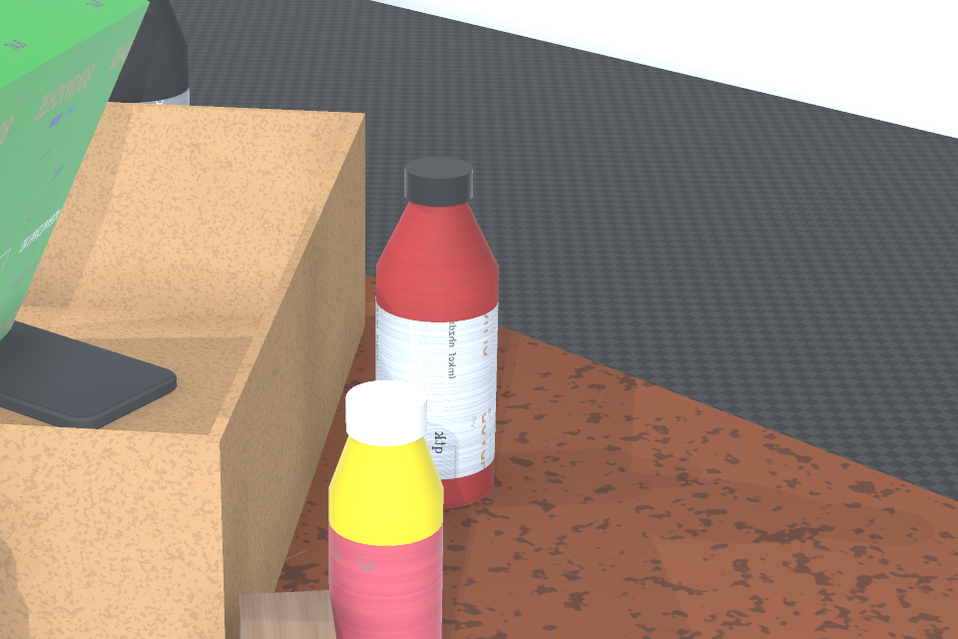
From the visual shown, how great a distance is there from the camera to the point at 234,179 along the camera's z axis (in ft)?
3.85

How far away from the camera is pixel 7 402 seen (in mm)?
1085

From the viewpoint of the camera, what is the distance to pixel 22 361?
3.683ft

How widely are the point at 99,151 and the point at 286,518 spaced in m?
0.30

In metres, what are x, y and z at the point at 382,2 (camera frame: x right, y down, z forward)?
(-0.225, -0.741, 5.172)

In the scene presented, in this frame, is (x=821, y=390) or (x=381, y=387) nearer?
(x=381, y=387)

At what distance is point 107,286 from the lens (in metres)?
1.21

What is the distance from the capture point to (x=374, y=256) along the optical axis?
11.941 feet

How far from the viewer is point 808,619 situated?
921 millimetres

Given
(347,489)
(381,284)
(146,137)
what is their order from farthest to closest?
1. (146,137)
2. (381,284)
3. (347,489)

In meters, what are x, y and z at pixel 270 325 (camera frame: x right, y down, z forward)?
(-0.084, 0.003, 0.891)

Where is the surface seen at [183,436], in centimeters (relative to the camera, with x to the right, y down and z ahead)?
(-10.6, 4.2, 79.5)

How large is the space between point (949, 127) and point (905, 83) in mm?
124

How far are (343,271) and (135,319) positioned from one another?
15.2cm

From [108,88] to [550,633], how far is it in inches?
15.09

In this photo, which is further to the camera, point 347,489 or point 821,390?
point 821,390

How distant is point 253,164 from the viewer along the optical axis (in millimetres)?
1171

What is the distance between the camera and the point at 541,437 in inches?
42.44

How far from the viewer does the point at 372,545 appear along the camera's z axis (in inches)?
32.18

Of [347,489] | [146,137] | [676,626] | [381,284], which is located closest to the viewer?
[347,489]

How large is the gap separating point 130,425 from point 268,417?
0.20m

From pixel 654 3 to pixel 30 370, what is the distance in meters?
3.67
